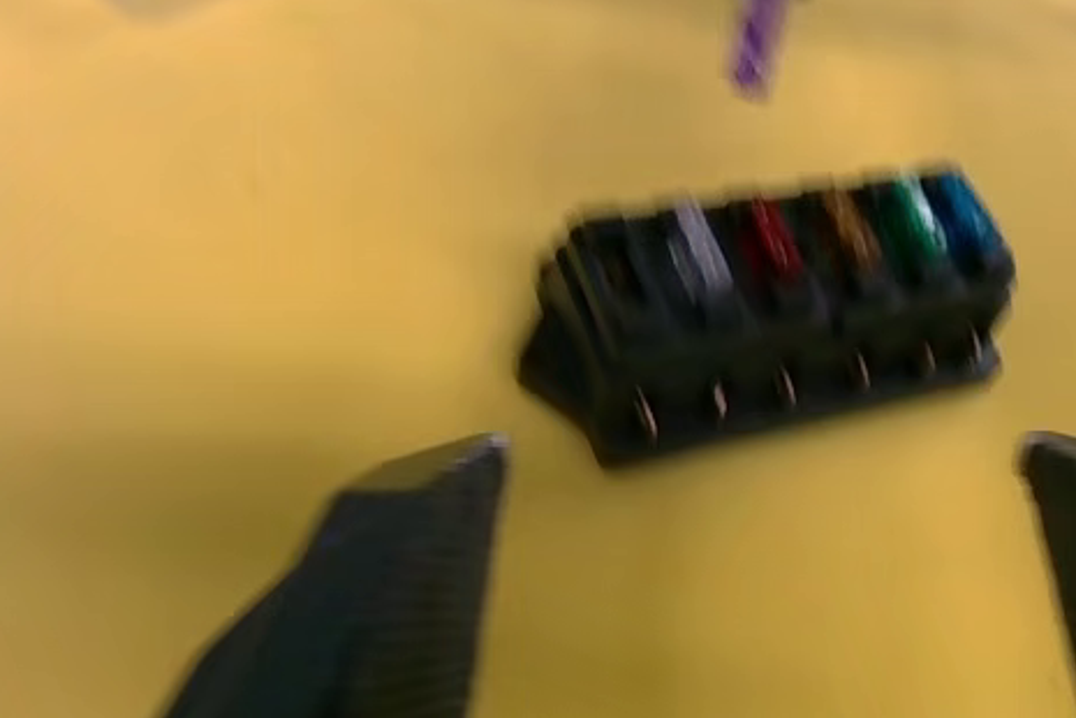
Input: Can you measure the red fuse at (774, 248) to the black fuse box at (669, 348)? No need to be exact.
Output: It's about 0.03 metres.
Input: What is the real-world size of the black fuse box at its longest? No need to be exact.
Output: Around 0.10 metres, longest side.
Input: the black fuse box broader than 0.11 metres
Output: No.
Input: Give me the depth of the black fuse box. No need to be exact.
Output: Maybe 0.16 metres.
